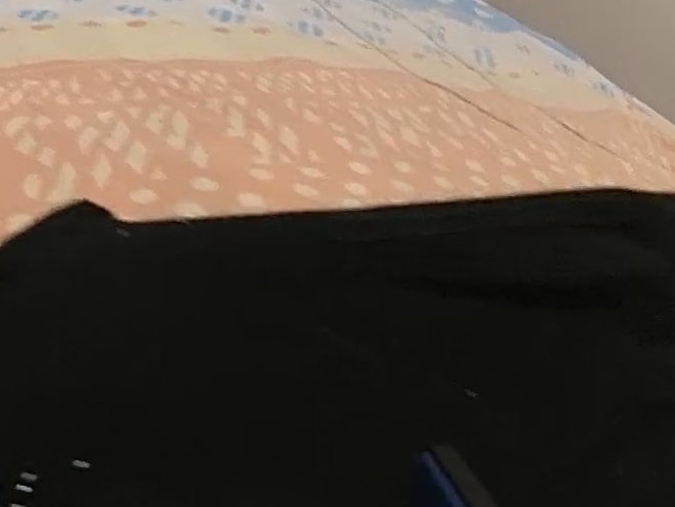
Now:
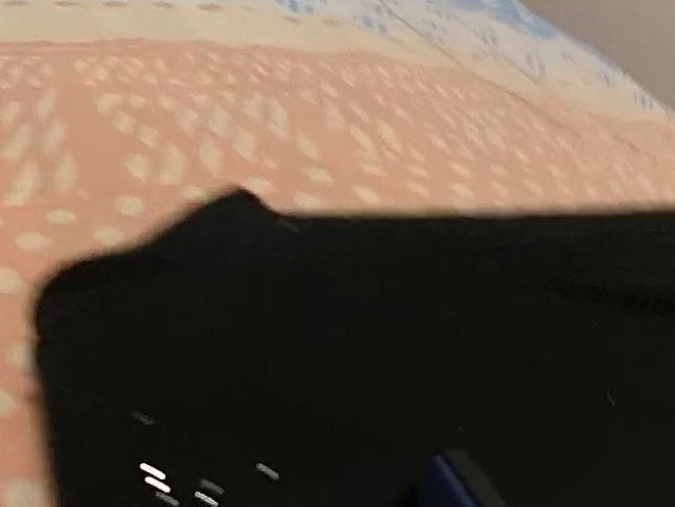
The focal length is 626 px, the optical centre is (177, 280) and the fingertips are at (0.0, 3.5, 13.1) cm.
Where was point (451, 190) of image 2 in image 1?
[344, 189]
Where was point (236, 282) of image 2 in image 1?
[81, 288]
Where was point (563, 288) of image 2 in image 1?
[432, 280]
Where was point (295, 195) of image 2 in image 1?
[176, 204]
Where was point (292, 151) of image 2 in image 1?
[183, 161]
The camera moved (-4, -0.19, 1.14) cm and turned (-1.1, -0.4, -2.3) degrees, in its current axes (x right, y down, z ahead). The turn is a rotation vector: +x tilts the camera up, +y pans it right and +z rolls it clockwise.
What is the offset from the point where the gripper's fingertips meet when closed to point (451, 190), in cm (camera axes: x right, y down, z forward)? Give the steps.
In image 1: (344, 189)
Lens distortion: too large to triangulate
Estimated depth ≈ 24.3 cm
Right of the camera ≈ 11.5 cm
Down from the camera ≈ -3.8 cm
Offset = (right, down, depth) - fingertips = (11.5, -3.8, 24.3) - (0.0, 3.5, 13.1) = (11.5, -7.3, 11.2) cm
Would the fingertips close on that exact spot? no
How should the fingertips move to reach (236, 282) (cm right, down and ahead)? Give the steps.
In image 1: (81, 288)
Lens distortion: small
Without the rotation = (81, 288) rotated by (1.1, 0.4, 2.3) degrees = (85, 272)
Disparity in x = 85 - 236 = -151 px
Pixels from centre = 85 - 177 = -92 px
Depth = (focal length × move right - pixels from centre × move ahead) / disparity = (626 × (-4) - (-92) × 1.14) / (-151) = (-2504 - (-104.88)) / (-151) = -2399.12 / (-151) = 15.9 cm
Right of the camera = (x - centre x) × depth / focal length = (236 - 177) × 15.9 / 626 = 1.5 cm
Down from the camera = (y - centre y) × depth / focal length = (282 - 280) × 15.9 / 626 = 0.1 cm
Offset = (right, down, depth) - fingertips = (1.5, 0.1, 15.9) - (0.0, 3.5, 13.1) = (1.5, -3.4, 2.8) cm
Would the fingertips close on that exact spot? no
